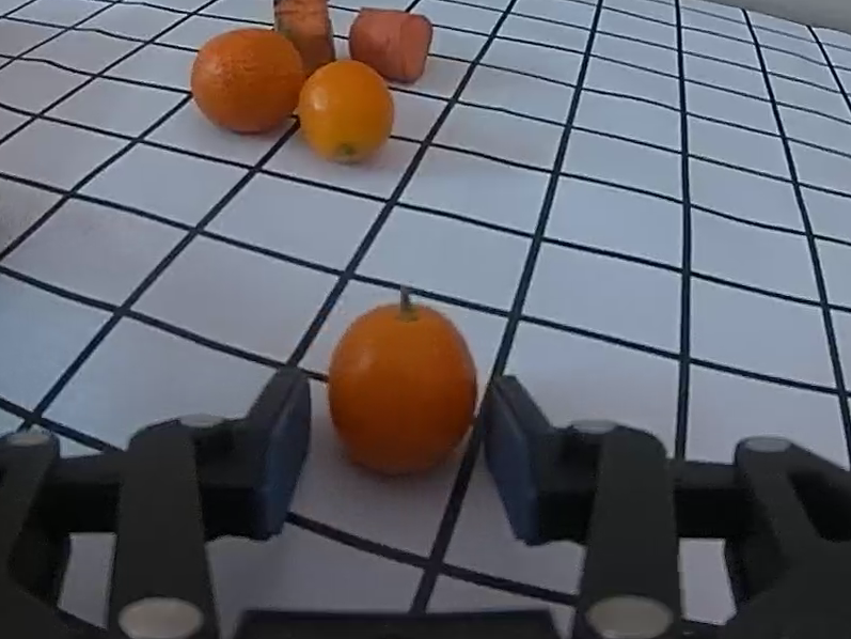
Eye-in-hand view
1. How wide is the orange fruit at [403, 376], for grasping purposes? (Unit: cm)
2.9 centimetres
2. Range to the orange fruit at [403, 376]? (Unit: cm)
13.9 centimetres
